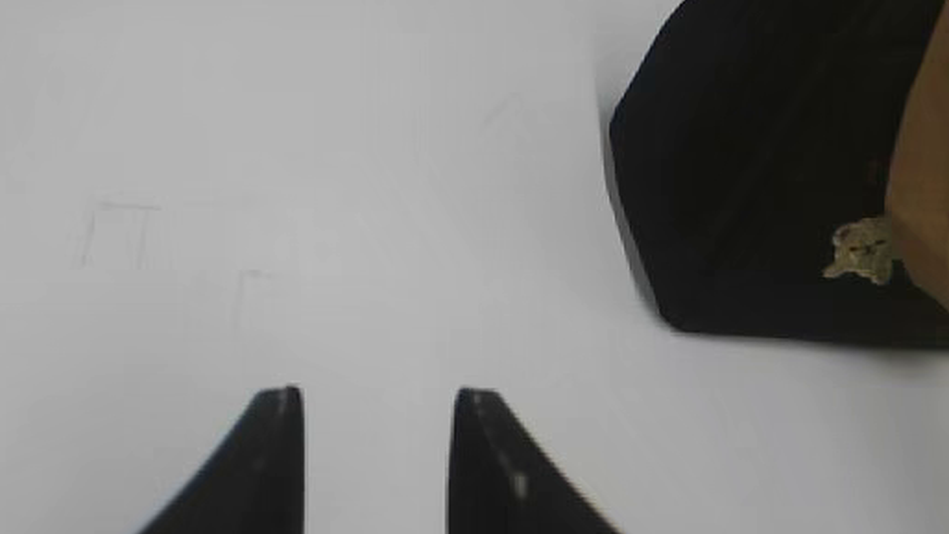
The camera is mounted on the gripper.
1. Given the gripper's current pointing direction, how far ahead of the fingertips is the bag near (776,167)?
Options: 20 centimetres | 37 centimetres
20 centimetres
2. Could you tell me how far to the left or right the bag near (776,167) is from the fingers?
Options: 14 centimetres left | 14 centimetres right
14 centimetres right
